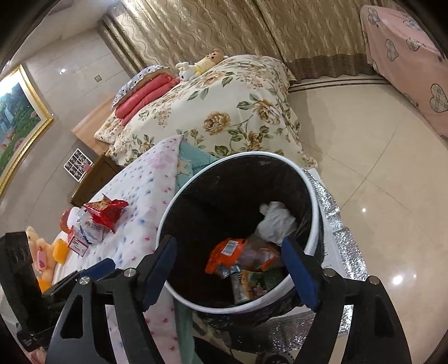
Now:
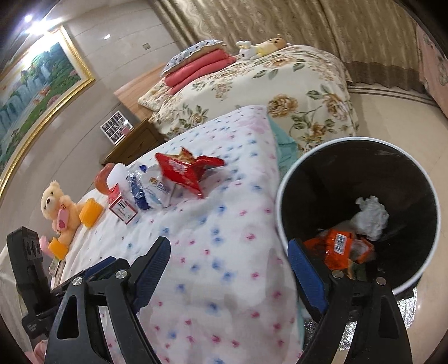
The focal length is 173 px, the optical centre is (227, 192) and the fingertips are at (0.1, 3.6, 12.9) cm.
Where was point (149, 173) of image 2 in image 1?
[84, 217]
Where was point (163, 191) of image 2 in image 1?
[96, 230]
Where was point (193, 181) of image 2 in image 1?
[106, 222]
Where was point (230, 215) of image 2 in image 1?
[127, 244]
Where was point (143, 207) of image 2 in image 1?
[89, 243]
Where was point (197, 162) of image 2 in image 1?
[107, 207]
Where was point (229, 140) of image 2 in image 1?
[138, 180]
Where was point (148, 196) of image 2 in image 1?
[87, 235]
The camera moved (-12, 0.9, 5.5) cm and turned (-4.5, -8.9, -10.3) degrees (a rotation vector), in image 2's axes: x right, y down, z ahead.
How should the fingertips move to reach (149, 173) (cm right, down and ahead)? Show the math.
In image 1: (84, 217)
Lens distortion: too large to triangulate
Depth ≈ 21.5 cm
Right of the camera ≈ -10.5 cm
Down from the camera ≈ -2.6 cm
From the fingertips = (right, down, depth) − fingertips = (-10.5, -2.6, 21.5) − (0.1, 3.6, 12.9) = (-10.6, -6.2, 8.6) cm
Is that point where the fingertips would close? no
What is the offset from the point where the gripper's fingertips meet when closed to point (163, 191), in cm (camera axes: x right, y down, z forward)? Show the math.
In image 1: (96, 230)
Lens distortion: too large to triangulate
Depth ≈ 22.7 cm
Right of the camera ≈ -8.8 cm
Down from the camera ≈ -0.1 cm
From the fingertips = (right, down, depth) − fingertips = (-8.8, -0.1, 22.7) − (0.1, 3.6, 12.9) = (-8.9, -3.7, 9.8) cm
Is that point where the fingertips would close? no
